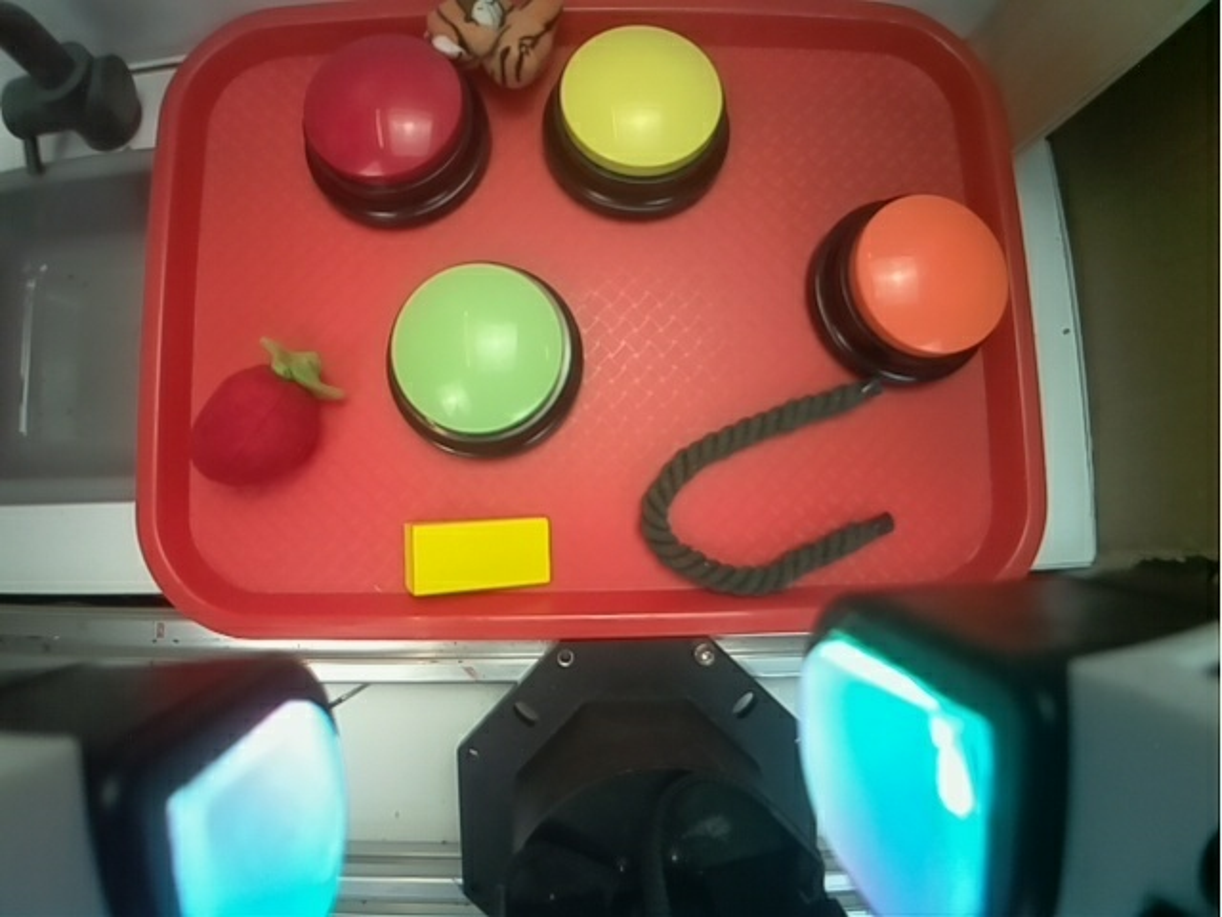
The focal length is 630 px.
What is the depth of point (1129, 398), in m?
0.272
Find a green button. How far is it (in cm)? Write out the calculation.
Location: (482, 352)
Edge pixels: (388, 360), (581, 360)
Span in the image = 581 − 388 = 193 px
Physical span ≈ 8.0 cm
Distance from the camera = focal length × physical span ÷ span in the image = 630 × 8.0 ÷ 193 = 26.1 cm
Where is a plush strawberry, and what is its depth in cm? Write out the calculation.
Location: (258, 421)
Edge pixels: (211, 476), (319, 363)
Span in the image = √((319 − 211)² + (476 − 363)²) = 156 px
Physical span ≈ 6.4 cm
Distance from the camera = focal length × physical span ÷ span in the image = 630 × 6.4 ÷ 156 = 25.8 cm
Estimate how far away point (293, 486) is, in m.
0.283
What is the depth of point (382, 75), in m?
0.258
